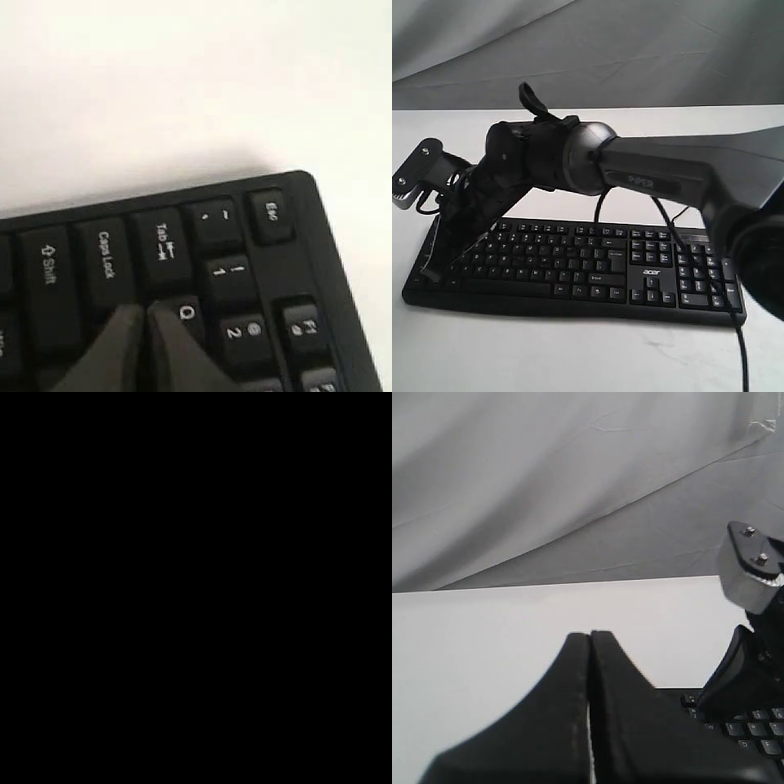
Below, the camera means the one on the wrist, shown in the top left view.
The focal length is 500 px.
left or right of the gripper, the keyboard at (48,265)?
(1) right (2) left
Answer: 2
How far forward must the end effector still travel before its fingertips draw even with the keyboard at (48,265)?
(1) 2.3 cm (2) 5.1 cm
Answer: 2
